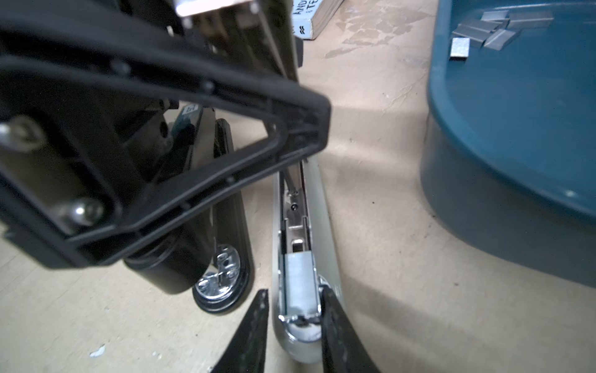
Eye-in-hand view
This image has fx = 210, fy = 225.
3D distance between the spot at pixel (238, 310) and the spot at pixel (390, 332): 7.8 cm
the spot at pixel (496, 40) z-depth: 17.0 cm
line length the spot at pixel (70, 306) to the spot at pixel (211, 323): 11.0 cm
